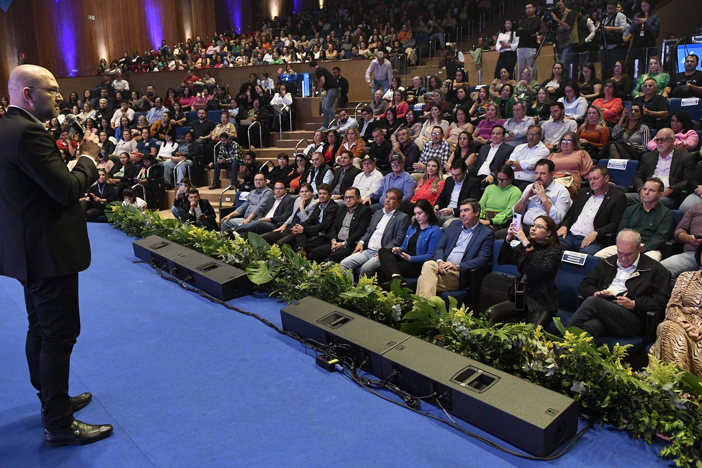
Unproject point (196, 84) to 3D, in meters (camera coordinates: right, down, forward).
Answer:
(-3.43, -3.32, 13.15)

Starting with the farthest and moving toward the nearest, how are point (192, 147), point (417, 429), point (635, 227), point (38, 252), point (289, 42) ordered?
point (289, 42), point (192, 147), point (635, 227), point (417, 429), point (38, 252)

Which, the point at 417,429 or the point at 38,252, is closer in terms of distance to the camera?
the point at 38,252

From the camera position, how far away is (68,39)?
681 inches

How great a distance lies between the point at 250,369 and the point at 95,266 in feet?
10.0

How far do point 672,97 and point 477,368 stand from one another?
5346mm

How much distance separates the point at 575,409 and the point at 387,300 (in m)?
1.45

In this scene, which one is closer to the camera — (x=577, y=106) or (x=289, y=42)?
(x=577, y=106)

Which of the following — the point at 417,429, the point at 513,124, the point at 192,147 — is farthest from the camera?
the point at 192,147

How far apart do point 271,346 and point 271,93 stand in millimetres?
8923

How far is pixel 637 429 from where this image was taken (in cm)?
276

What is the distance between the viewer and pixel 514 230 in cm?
412

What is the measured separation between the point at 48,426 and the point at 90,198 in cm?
658

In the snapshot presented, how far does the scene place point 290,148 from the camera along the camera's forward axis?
11.0m

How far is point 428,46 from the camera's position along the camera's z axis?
12936 millimetres

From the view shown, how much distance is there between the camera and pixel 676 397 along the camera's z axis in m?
2.64

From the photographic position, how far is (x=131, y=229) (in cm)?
719

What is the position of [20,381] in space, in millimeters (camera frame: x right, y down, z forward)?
(-1848, 824, 3302)

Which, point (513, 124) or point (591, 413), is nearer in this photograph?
point (591, 413)

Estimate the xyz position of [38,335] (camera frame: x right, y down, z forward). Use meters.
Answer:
(-1.33, 0.43, 2.52)

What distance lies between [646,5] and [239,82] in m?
8.41

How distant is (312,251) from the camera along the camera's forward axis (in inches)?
230

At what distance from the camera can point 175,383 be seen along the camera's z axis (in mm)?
3309
